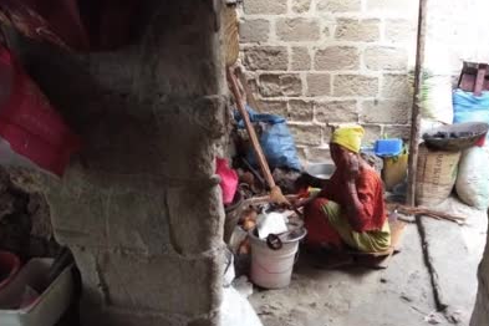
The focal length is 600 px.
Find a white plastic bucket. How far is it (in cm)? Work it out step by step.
Pixel: (274, 260)
Edges: (256, 284), (301, 229)
Apparent size = sqrt((301 - 256)^2 + (284 - 229)^2) = 71 px
Physical size ≈ 38.4 cm
Distance = focal length * physical size / apparent size = 600 * 38.4 / 71 = 324.5 cm
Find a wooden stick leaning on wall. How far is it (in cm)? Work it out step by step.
Pixel: (255, 139)
Edges: (227, 69), (279, 202)
Apparent size = sqrt((279 - 227)^2 + (202 - 69)^2) = 143 px
Physical size ≈ 96.0 cm
Distance = focal length * physical size / apparent size = 600 * 96.0 / 143 = 402.8 cm
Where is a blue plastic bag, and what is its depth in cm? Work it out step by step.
Pixel: (273, 141)
Edges: (248, 107), (296, 169)
Apparent size = sqrt((296 - 248)^2 + (169 - 107)^2) = 78 px
Physical size ≈ 58.2 cm
Distance = focal length * physical size / apparent size = 600 * 58.2 / 78 = 447.7 cm
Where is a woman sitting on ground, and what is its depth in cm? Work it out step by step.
Pixel: (349, 202)
Edges: (346, 248), (349, 126)
Apparent size = sqrt((349 - 346)^2 + (248 - 126)^2) = 122 px
Physical size ≈ 71.1 cm
Distance = focal length * physical size / apparent size = 600 * 71.1 / 122 = 349.7 cm
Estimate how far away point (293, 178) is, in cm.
441.0
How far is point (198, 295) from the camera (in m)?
2.15
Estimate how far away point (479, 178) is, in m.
4.12
